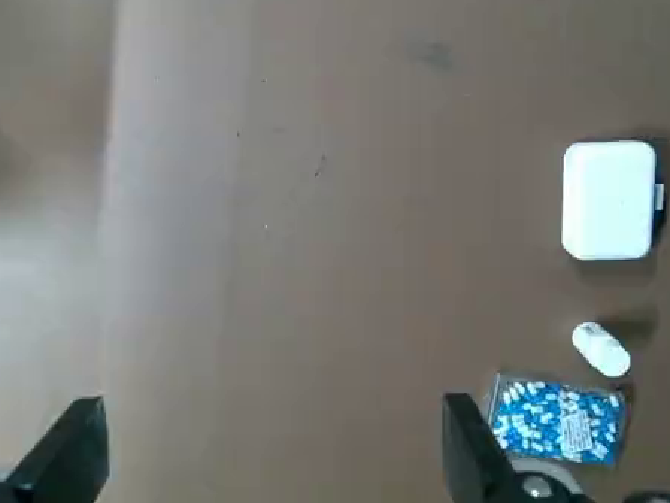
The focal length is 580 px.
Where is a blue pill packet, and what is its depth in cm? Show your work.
Position in the image: (539, 418)
Edge pixels: (490, 412), (625, 430)
Size in the image = √((625 − 490)² + (430 − 412)²) = 136 px
Real size ≈ 13.8 cm
Distance = focal length × real size ÷ size in the image = 580 × 13.8 ÷ 136 = 58.9 cm
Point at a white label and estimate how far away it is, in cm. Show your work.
Position in the image: (575, 426)
Edge pixels: (572, 413), (578, 450)
Size in the image = √((578 − 572)² + (450 − 413)²) = 37 px
Real size ≈ 3.9 cm
Distance = focal length × real size ÷ size in the image = 580 × 3.9 ÷ 37 = 61.1 cm
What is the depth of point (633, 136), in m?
0.544
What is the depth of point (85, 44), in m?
0.550
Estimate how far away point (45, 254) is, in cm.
58.7
